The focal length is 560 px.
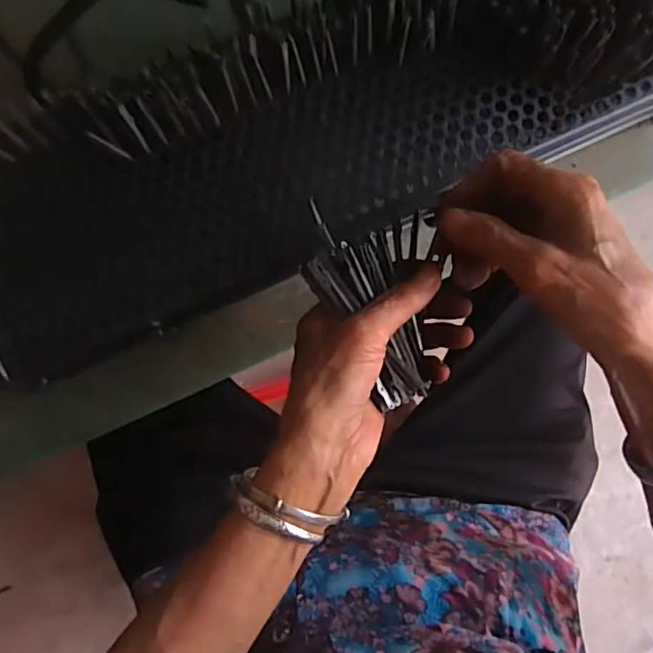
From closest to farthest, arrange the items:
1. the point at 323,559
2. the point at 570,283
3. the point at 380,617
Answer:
the point at 570,283, the point at 380,617, the point at 323,559

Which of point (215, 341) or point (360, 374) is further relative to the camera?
point (215, 341)

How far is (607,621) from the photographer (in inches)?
40.41

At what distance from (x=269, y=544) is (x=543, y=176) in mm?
237

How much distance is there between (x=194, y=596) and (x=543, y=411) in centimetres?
35.3

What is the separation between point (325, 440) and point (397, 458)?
252 millimetres

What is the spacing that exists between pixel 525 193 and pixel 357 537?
0.851 feet

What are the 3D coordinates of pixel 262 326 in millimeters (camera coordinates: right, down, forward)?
(-47, 2, 443)

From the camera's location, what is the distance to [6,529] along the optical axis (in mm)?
977

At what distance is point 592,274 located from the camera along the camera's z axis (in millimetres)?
271

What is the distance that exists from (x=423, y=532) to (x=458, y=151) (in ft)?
0.88

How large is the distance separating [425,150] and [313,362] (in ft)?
0.55

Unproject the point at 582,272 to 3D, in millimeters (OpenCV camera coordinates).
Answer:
(129, -26, 273)

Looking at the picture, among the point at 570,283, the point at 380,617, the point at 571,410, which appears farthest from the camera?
the point at 571,410

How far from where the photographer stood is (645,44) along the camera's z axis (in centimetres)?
34.3

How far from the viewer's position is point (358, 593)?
35.5 cm

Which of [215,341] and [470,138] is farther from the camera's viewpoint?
[215,341]

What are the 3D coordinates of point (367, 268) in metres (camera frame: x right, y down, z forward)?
(0.026, -0.031, 0.322)

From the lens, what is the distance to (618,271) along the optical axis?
27.1 cm

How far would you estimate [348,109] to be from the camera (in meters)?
0.37

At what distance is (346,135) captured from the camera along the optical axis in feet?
1.19

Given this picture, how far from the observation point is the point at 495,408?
51.4 centimetres

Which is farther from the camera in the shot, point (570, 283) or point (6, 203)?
point (6, 203)
